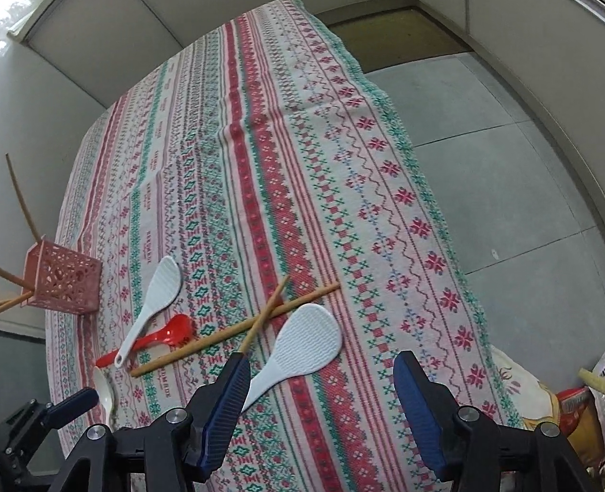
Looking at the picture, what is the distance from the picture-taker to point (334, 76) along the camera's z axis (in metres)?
0.295

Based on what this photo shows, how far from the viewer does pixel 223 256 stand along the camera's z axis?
262 mm

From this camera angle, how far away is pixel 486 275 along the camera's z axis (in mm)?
459

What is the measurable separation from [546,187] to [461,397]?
1.848ft

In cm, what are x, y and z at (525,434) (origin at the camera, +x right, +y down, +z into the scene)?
(6.5, 5.3, 5.4)

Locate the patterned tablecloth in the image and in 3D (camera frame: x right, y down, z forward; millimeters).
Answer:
(273, 147), at (-29, -99, 285)

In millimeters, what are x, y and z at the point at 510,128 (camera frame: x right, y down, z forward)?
(480, -298, 531)

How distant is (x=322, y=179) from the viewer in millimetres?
251

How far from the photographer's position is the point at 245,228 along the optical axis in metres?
0.262

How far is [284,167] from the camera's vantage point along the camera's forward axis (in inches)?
10.65

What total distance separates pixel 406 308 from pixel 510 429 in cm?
13.6

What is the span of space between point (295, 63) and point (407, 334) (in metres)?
0.344

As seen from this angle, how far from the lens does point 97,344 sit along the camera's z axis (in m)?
0.296

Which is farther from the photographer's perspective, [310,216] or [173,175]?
[173,175]

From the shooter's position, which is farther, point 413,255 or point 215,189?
point 215,189

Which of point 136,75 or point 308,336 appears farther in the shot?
point 136,75

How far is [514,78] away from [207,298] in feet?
2.606

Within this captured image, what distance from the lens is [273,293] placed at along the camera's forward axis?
0.751ft
